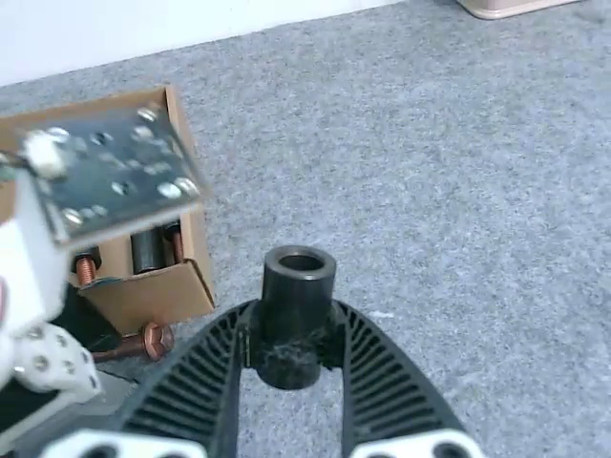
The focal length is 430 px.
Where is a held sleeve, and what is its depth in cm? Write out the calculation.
Pixel: (299, 305)
Opposite edges: (259, 309), (334, 327)
Apparent span = √((334 − 259)² + (327 − 309)²) = 77 px
Physical span ≈ 2.0 cm
Distance = focal length × physical span ÷ apparent span = 430 × 2.0 ÷ 77 = 11.2 cm
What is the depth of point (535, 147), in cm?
31.3
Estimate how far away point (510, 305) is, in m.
0.236
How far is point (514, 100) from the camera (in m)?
0.348
